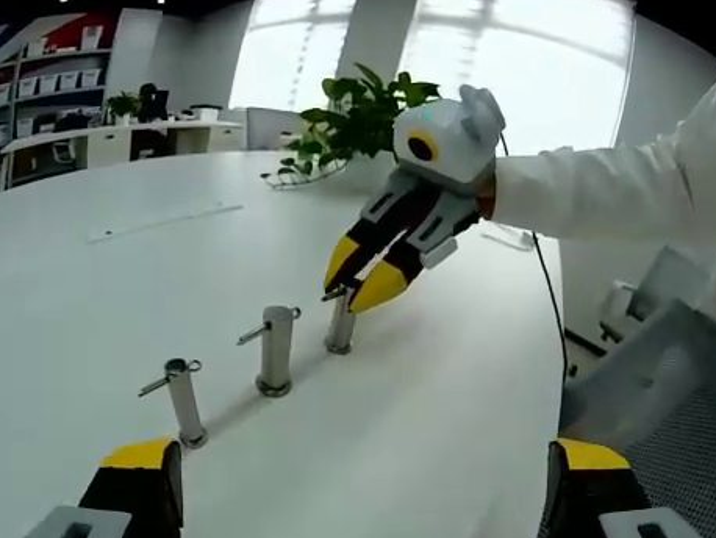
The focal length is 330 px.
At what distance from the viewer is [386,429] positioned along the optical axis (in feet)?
0.701

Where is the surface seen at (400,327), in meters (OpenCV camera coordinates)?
(0.045, 0.061, 0.338)

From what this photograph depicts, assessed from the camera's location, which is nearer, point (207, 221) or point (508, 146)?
point (207, 221)

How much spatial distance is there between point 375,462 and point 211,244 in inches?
13.69

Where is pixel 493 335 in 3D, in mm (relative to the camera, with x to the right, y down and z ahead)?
(162, 77, 366)

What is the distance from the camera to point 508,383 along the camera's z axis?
0.944 ft

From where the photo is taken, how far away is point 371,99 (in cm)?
81.6

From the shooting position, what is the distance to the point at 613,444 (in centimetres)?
19.6

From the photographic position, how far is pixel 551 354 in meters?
0.353

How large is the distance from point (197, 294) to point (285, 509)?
0.760 feet

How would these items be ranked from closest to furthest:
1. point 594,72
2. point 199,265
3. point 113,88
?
point 199,265
point 594,72
point 113,88

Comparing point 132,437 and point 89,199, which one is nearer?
point 132,437

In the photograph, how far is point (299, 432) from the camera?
0.196 m

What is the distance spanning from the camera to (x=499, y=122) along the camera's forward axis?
20.6 centimetres

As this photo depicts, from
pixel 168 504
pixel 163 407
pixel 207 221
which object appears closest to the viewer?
pixel 168 504

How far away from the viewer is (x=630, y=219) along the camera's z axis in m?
0.241

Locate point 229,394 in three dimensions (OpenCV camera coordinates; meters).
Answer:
(-0.092, 0.088, 0.209)

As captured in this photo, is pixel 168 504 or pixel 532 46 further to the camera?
pixel 532 46

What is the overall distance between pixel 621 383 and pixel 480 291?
0.867 ft

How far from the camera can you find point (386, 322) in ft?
1.114

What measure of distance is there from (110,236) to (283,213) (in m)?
0.310

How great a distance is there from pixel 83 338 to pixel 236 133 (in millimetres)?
3205

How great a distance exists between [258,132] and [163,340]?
1.570 m
